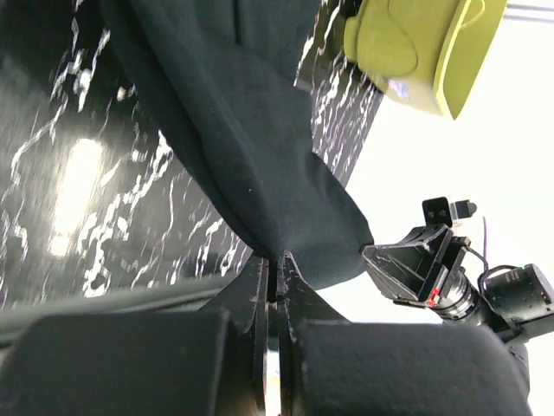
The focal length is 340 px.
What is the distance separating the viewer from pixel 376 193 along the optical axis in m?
0.859

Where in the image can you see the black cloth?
(251, 130)

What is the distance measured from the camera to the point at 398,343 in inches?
1.28

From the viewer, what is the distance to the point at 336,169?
2.421 feet

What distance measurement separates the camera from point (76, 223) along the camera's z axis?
297mm

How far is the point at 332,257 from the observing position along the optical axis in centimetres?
32.6

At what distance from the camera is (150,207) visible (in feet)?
1.175

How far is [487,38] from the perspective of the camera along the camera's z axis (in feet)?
2.416

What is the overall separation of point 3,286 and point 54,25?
0.202 metres

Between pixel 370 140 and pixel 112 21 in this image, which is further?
pixel 370 140

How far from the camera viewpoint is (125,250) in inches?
13.91

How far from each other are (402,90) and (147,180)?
48.7cm

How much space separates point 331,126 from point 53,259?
49.5 centimetres

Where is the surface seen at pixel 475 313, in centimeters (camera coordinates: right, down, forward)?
(23.6, 12.2, 39.9)

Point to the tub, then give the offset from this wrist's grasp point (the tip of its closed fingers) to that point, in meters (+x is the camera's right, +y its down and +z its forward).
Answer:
[415,43], offset (0.206, -0.267, 0.347)

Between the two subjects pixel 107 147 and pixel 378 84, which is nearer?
pixel 107 147

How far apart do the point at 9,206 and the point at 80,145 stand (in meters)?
0.068

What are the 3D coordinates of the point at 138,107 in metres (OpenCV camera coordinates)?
(-0.126, -0.093, 0.302)

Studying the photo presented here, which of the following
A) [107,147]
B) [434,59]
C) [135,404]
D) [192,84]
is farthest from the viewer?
[434,59]
